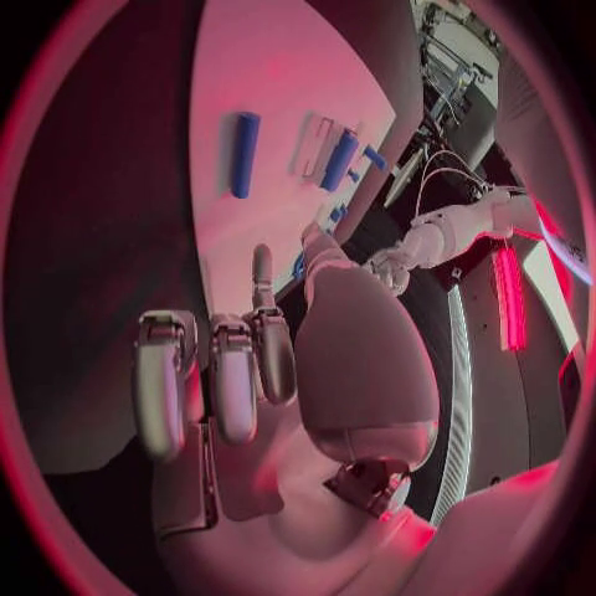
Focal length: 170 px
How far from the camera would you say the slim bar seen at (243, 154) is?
9.2 cm
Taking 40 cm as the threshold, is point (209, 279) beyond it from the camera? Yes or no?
no
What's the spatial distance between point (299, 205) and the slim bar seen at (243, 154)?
13.9 cm
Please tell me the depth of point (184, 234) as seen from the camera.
11.3 cm
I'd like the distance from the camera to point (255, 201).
15.1 cm
